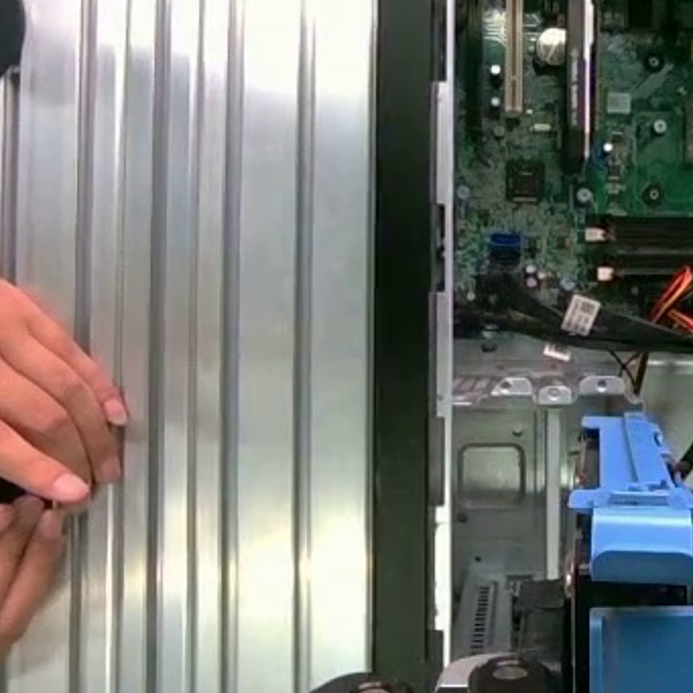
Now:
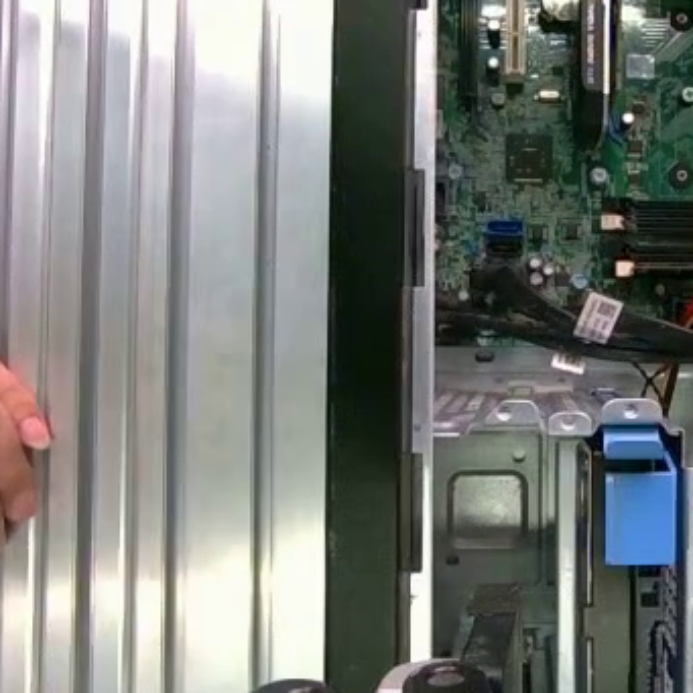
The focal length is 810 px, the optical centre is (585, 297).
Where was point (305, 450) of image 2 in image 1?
[338, 426]
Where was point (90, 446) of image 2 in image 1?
[158, 423]
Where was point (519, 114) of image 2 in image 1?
[516, 144]
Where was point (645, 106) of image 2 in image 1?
[623, 136]
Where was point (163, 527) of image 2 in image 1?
[220, 491]
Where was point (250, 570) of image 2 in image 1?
[293, 526]
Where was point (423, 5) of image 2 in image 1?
[443, 79]
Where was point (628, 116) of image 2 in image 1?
[608, 146]
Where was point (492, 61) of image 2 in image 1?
[494, 101]
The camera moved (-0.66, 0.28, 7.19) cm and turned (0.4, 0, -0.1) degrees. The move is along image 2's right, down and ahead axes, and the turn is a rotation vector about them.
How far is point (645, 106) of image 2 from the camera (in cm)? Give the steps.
Same point in image 1: (623, 136)
Lens distortion: small
Without the rotation = (623, 136) rotated by (-0.4, 0, 0.1) degrees = (623, 142)
Disparity in y = 142 - 106 = 36 px
Pixels from centre = 142 - 297 = -155 px
Depth = (focal length * move down - pixels from centre * move ahead) / disparity = (810 * 0.28 - (-155) * 7.19) / 36 = (226.8 - (-1114.45)) / 36 = 1341.25 / 36 = 37.3 cm
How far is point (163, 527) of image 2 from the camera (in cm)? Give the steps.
Same point in image 1: (220, 491)
Lens distortion: small
Without the rotation = (220, 491) rotated by (-0.4, 0, 0.1) degrees = (219, 496)
Disparity in x = 219 - 163 = 56 px
Pixels from centre = 219 - 585 = -366 px
Depth = (focal length * move right - pixels from centre * move ahead) / disparity = (810 * (-0.66) - (-366) * 7.19) / 56 = (-534.6 - (-2631.54)) / 56 = 2096.94 / 56 = 37.4 cm
